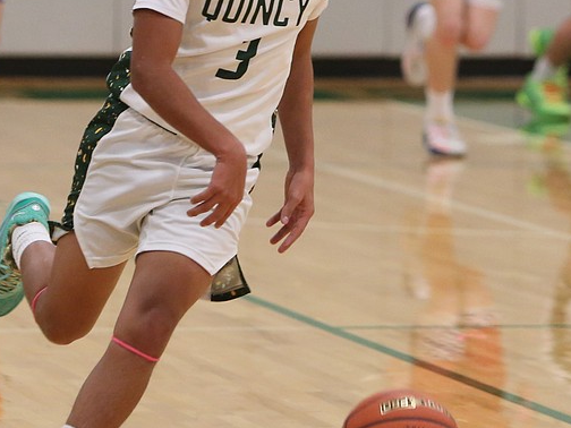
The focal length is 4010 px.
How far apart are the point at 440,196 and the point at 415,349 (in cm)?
648

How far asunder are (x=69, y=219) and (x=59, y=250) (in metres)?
0.07

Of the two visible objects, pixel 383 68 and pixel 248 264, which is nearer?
pixel 248 264

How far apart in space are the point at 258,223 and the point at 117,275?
27.7 feet

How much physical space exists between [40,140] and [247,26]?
43.7 feet

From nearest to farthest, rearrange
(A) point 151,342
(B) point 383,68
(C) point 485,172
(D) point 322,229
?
(A) point 151,342, (D) point 322,229, (C) point 485,172, (B) point 383,68

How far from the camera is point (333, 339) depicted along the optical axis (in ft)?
41.6

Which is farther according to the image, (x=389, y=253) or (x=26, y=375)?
(x=389, y=253)

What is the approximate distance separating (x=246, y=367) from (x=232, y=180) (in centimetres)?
381

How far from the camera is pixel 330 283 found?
48.0 feet

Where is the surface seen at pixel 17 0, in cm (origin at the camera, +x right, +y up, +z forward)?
(-188, 150, 2821)

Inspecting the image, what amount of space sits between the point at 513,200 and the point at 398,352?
6.44m

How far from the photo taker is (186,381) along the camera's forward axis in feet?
37.6

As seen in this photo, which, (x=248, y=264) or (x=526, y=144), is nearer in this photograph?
(x=248, y=264)

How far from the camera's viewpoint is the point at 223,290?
8804mm

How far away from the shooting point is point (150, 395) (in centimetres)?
1105

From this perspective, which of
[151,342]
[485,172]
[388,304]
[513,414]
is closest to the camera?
[151,342]

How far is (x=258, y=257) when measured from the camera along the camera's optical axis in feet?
51.4

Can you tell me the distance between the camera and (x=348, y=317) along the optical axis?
13.4 meters

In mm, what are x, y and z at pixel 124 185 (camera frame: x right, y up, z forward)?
(-340, 61, 8456)

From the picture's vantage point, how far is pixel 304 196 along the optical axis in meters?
8.77

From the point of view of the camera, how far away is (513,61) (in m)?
30.0

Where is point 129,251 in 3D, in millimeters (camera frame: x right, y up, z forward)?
(-337, -82, 8708)
